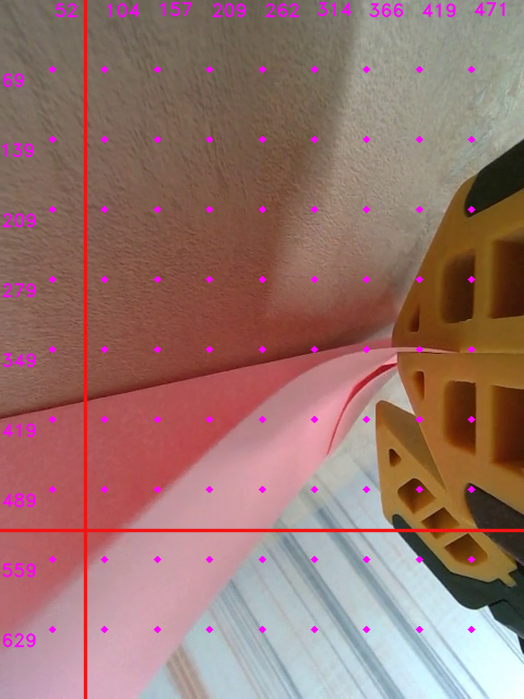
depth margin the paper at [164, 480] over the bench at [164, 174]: 4.3 centimeters
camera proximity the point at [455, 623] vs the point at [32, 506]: The point at [32, 506]
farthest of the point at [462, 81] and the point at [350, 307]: The point at [350, 307]
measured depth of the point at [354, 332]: 16.9 centimeters
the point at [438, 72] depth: 8.7 centimeters
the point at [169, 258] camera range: 7.9 centimeters
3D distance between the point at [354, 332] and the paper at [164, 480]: 9.5 centimeters
